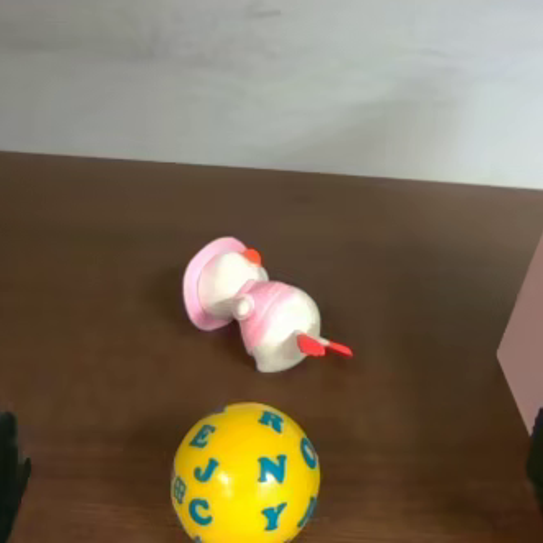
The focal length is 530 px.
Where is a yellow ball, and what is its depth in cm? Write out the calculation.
Location: (245, 476)
Opposite edges: (173, 473), (319, 473)
Apparent size = 319 - 173 = 146 px
Real size: about 6.5 cm
Depth = focal length * real size / apparent size = 530 * 6.5 / 146 = 23.6 cm
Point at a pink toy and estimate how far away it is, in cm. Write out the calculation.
Location: (232, 291)
Opposite edges: (192, 259), (304, 355)
Apparent size = sqrt((304 - 192)^2 + (355 - 259)^2) = 148 px
Real size: about 10.0 cm
Depth = focal length * real size / apparent size = 530 * 10.0 / 148 = 35.8 cm
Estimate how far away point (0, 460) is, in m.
0.088
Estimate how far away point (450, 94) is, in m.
0.576
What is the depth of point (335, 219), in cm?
52.7
